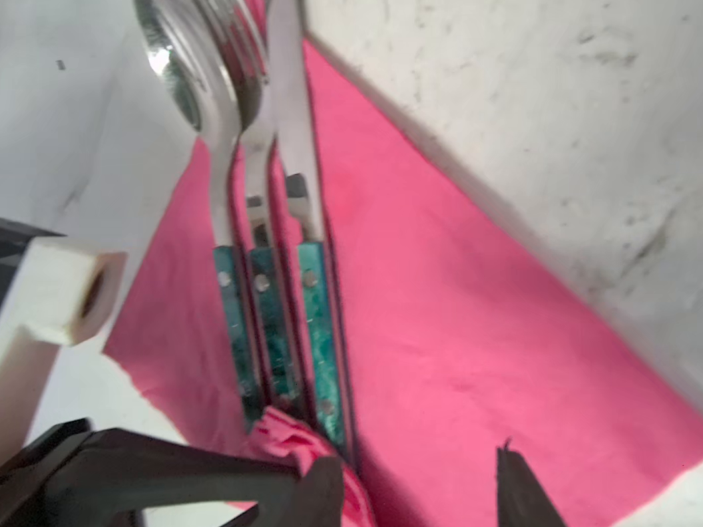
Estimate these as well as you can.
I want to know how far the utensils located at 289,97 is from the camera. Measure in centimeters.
It's 15.9 cm away.
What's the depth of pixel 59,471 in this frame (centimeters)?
I'd say 17.0 cm.
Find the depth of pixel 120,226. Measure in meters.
It's roughly 0.271 m from the lens.
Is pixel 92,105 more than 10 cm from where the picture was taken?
Yes.
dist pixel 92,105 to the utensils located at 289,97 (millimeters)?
roughly 159 mm
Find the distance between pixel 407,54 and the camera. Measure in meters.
It's about 0.130 m away.
